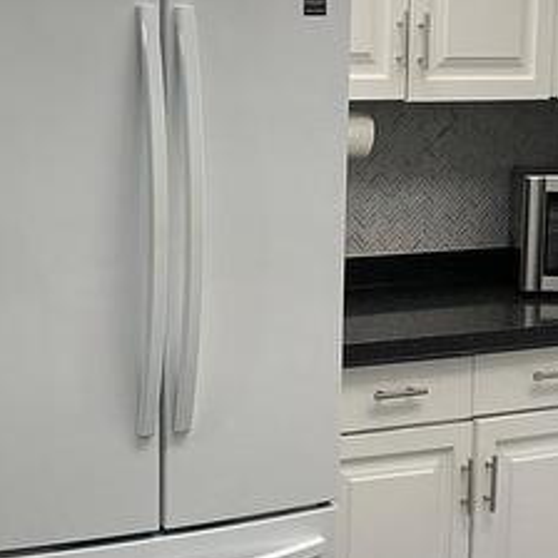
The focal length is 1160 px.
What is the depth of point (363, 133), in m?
2.643
